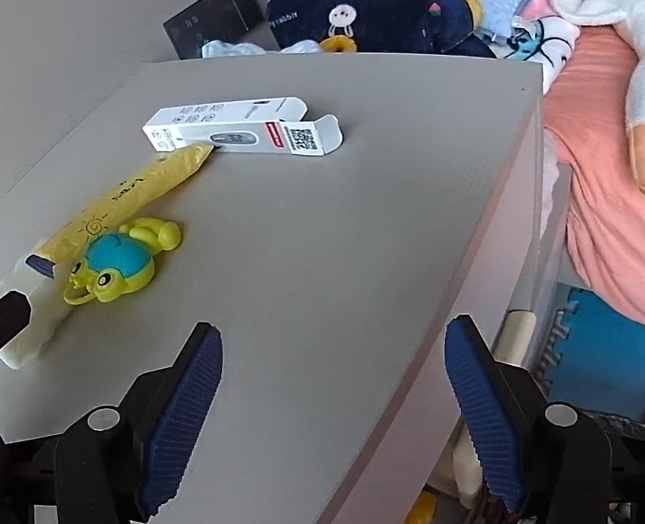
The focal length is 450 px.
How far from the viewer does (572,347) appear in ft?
2.795

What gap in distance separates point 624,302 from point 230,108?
0.799 metres

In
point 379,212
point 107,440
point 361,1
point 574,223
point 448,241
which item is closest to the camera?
point 107,440

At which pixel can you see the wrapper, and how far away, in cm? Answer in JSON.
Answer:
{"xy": [136, 189], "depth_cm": 26.4}

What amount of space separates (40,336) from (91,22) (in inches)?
16.46

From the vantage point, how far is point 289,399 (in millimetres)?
181

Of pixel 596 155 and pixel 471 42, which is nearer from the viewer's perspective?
pixel 471 42

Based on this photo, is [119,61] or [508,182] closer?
[508,182]

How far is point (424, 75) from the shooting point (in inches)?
11.86

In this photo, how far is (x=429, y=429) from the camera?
0.225 m

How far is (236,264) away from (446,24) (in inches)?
16.41

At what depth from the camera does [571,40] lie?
686 mm

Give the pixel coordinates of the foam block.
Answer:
(34, 310)

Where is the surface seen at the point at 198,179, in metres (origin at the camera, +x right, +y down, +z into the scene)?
(-0.087, -0.057, 0.304)

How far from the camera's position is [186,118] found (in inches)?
12.37

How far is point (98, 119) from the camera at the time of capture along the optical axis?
18.52 inches

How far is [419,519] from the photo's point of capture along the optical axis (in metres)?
0.737

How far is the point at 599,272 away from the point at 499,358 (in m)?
0.398

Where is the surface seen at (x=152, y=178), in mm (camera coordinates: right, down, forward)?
(-110, -52, 273)
